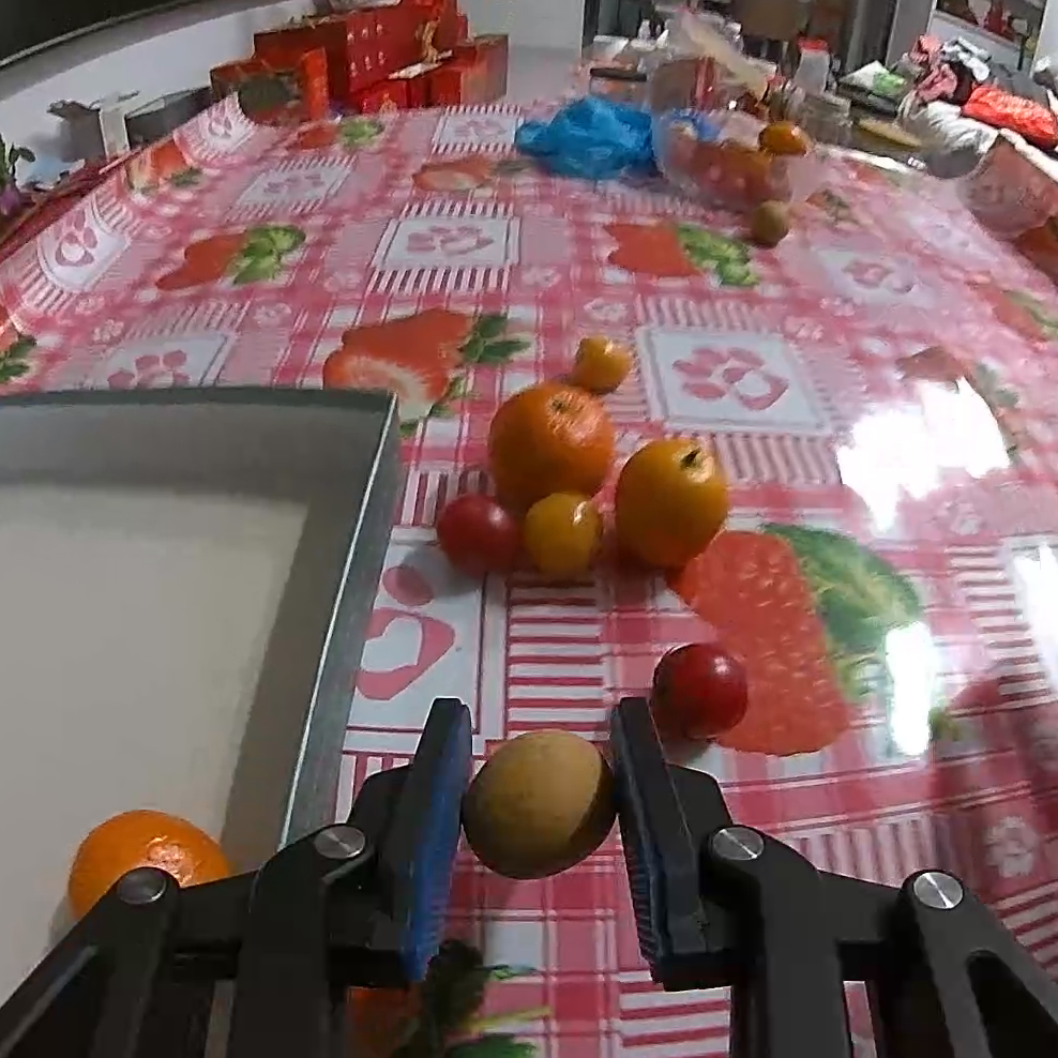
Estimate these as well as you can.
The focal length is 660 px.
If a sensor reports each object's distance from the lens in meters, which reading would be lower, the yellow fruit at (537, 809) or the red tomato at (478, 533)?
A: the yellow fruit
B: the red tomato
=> A
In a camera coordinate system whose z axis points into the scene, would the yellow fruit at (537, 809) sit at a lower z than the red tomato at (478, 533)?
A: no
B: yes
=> B
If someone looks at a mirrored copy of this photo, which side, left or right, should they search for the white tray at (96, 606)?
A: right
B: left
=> A
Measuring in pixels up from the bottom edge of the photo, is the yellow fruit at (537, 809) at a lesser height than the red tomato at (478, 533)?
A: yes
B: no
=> A
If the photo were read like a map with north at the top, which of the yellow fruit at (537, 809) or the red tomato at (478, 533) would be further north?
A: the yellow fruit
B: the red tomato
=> B
